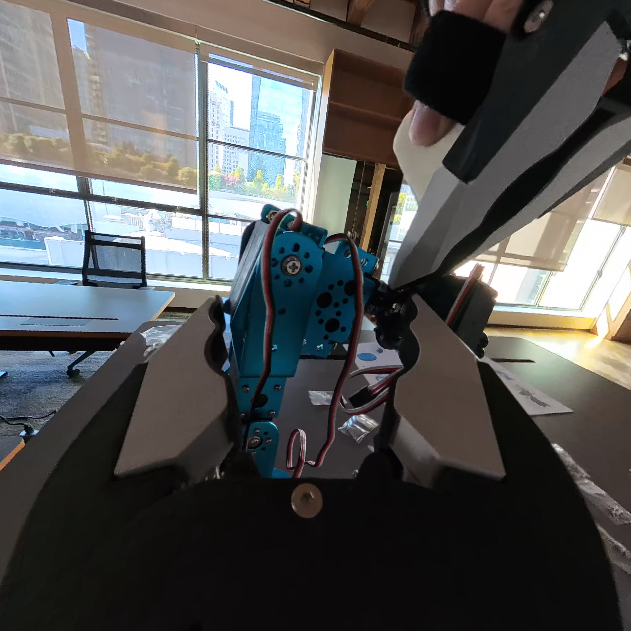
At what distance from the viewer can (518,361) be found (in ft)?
2.49

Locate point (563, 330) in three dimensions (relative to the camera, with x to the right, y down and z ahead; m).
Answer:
(4.675, 0.282, 4.998)

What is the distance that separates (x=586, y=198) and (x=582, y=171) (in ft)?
19.97

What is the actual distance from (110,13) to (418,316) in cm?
399.1

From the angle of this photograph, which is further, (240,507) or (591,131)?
(591,131)

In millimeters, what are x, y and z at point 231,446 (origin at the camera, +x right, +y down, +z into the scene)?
(-24, 38, 76)

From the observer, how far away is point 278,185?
3.29 metres

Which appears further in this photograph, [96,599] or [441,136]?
[441,136]

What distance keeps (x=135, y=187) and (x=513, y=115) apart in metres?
3.83

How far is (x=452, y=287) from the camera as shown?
0.440 feet

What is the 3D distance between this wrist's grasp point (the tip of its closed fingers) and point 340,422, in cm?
33.2

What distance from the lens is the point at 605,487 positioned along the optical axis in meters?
0.38

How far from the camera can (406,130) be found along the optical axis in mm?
119

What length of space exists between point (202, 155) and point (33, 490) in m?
3.50

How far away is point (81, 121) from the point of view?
2.67 m

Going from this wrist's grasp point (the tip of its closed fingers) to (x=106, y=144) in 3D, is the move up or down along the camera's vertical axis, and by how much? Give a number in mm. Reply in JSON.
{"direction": "up", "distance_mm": 1781}

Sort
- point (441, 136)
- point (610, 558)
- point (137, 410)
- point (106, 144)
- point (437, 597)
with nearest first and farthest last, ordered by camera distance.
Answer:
point (437, 597) → point (137, 410) → point (441, 136) → point (610, 558) → point (106, 144)

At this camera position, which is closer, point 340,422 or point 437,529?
point 437,529

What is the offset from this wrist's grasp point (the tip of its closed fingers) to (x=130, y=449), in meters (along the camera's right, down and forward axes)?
(-0.043, 0.046, -0.090)

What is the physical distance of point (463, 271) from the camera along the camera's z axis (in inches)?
171.24

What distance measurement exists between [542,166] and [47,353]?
3.13m

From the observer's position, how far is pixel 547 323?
4.82 metres

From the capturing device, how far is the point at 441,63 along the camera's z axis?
0.09 m

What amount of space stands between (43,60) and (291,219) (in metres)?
4.15

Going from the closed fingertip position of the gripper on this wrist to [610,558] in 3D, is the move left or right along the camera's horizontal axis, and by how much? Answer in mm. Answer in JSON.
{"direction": "right", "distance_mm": 323}

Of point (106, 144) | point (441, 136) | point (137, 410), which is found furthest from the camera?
point (106, 144)

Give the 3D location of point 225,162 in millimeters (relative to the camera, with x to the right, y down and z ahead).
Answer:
(-1048, -1781, 3075)
